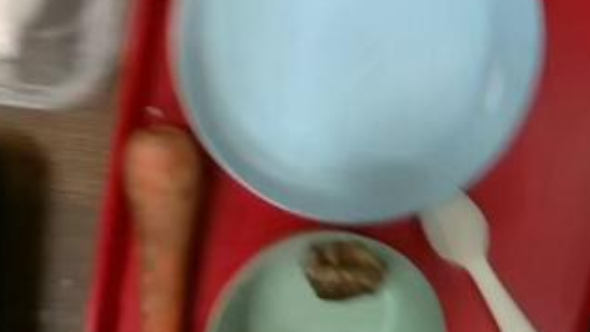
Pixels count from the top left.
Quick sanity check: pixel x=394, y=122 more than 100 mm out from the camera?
Yes.
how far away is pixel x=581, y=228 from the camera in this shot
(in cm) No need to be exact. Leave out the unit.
36
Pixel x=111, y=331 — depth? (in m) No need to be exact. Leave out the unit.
0.34
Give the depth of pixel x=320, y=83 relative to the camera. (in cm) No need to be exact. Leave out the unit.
32
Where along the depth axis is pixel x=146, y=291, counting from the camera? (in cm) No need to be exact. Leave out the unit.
32
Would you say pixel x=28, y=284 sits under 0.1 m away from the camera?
No.
